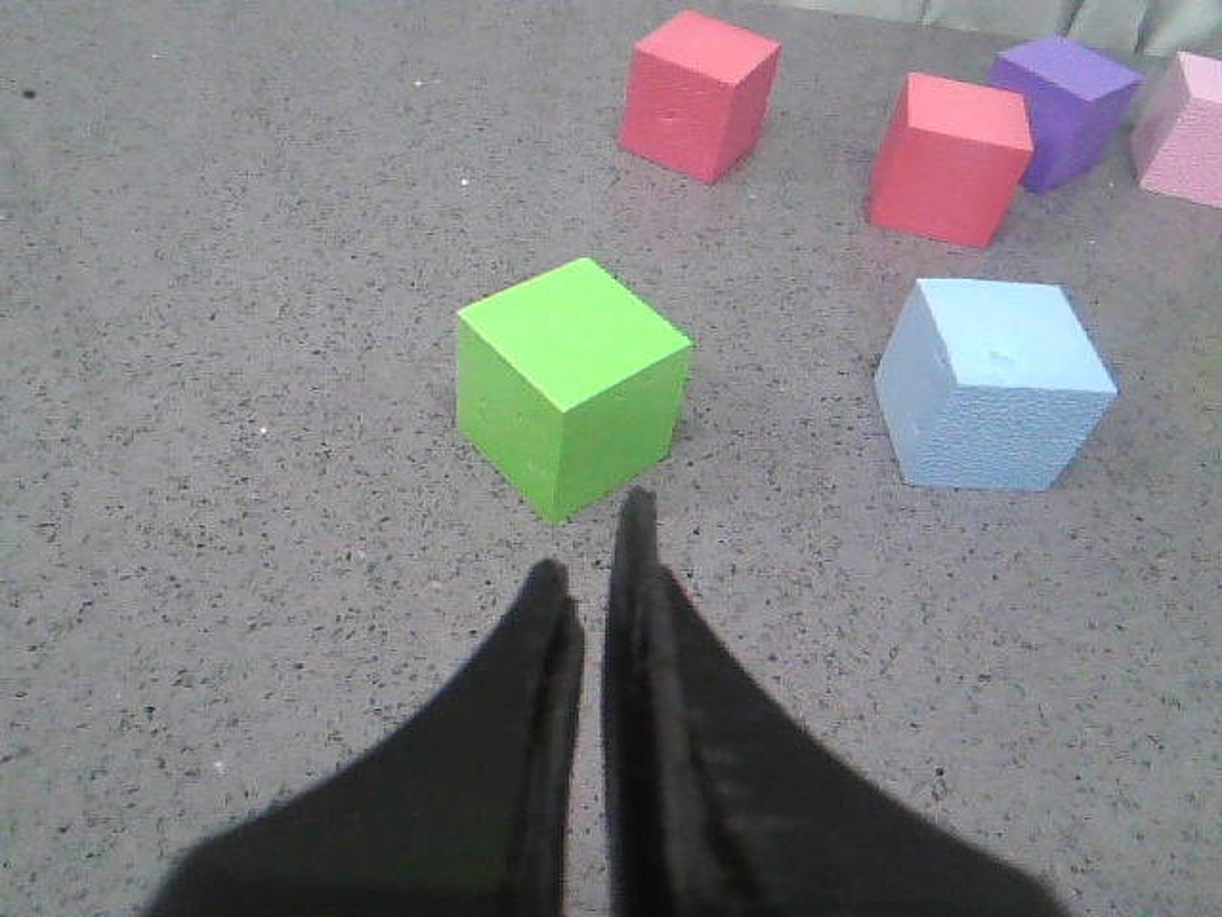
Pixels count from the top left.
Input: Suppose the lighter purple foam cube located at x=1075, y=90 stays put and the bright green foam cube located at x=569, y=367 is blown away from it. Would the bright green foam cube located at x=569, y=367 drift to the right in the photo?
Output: No.
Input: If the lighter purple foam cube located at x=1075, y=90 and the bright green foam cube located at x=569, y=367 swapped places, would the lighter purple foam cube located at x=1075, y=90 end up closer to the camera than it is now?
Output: Yes.
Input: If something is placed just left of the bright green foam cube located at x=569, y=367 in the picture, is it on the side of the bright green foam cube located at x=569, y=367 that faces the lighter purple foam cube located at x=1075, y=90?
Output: No.
